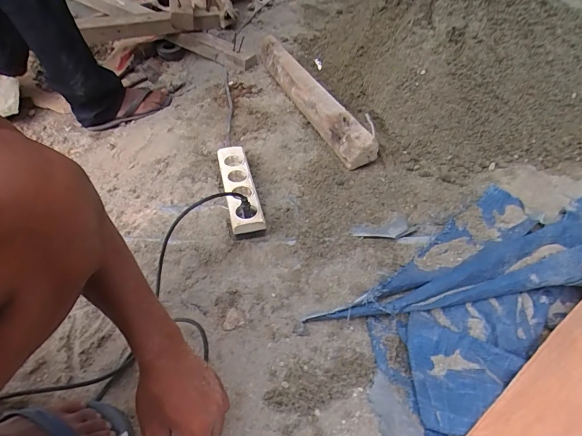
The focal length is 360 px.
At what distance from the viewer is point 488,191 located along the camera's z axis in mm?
690

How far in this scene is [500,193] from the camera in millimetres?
679

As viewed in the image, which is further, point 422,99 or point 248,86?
point 248,86

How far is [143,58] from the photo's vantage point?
3.915ft

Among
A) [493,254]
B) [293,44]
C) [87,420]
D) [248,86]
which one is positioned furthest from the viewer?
[293,44]

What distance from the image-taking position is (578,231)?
1.981 feet

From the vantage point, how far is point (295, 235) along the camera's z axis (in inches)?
25.94

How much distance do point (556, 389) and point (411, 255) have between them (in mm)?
258

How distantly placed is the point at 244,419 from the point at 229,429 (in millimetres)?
21

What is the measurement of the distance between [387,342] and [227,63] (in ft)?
3.059

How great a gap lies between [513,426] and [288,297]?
0.329 meters

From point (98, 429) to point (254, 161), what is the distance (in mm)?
542

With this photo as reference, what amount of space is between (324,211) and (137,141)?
1.690 feet

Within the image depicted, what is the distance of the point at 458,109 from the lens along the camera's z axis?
0.757 metres

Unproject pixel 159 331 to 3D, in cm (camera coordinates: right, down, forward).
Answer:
(-13.3, 11.5, 36.7)

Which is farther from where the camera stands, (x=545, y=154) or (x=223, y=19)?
(x=223, y=19)

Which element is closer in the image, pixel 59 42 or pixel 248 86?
pixel 59 42

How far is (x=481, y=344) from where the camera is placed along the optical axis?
0.505 meters

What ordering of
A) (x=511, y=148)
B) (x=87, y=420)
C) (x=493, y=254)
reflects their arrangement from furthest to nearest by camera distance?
(x=511, y=148), (x=493, y=254), (x=87, y=420)

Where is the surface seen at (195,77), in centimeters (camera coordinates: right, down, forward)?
(-28.8, -42.3, 109.3)

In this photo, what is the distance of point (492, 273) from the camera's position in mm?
573

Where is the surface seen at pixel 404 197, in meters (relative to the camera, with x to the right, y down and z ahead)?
(0.222, -0.041, 0.712)

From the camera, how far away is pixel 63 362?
52.6 centimetres
